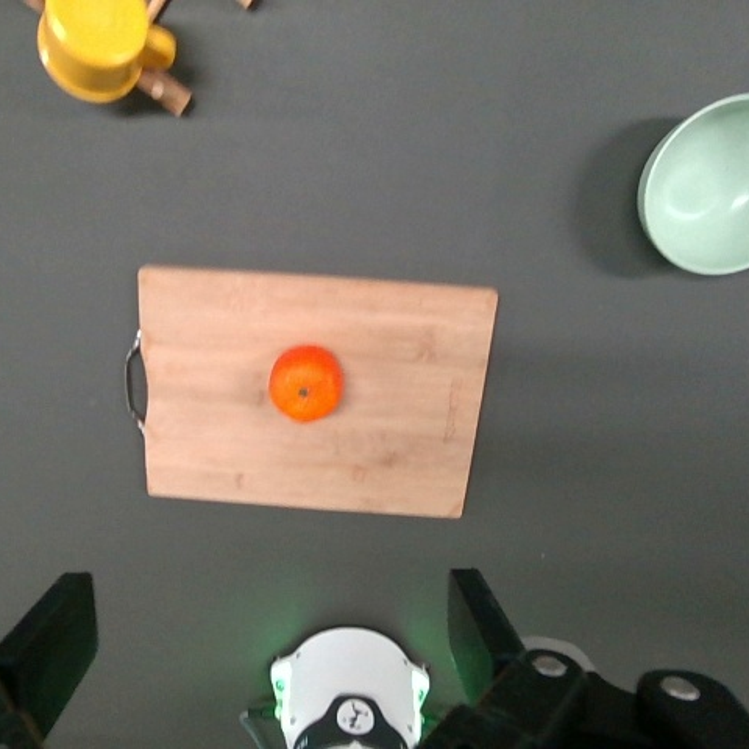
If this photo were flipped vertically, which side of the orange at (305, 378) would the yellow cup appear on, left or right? left
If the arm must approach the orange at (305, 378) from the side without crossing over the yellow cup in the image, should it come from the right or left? right
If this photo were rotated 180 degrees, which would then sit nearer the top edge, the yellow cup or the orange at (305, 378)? the orange
